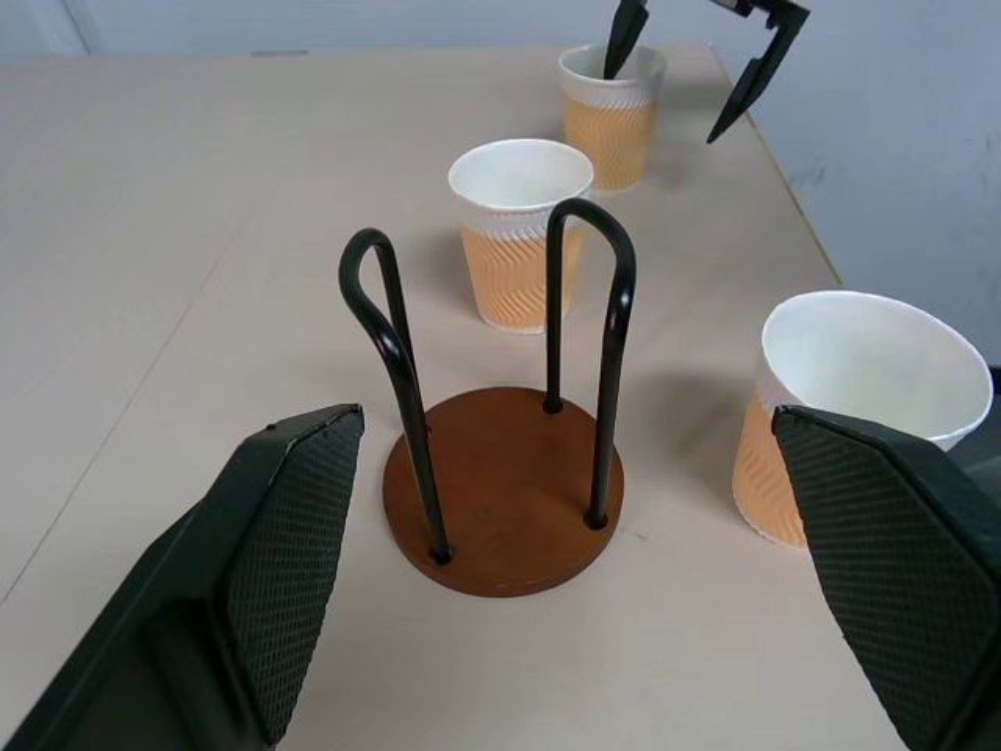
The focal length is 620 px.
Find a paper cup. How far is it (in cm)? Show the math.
Position in the image: (509, 183)
Opposite edges: (477, 307), (533, 139)
Size in the image = √((533 − 477)² + (307 − 139)²) = 177 px
Real size ≈ 9.3 cm
Depth = focal length × real size ÷ size in the image = 620 × 9.3 ÷ 177 = 32.6 cm
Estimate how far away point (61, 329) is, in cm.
35.8
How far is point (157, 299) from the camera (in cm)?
37.4
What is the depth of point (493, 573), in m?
0.23
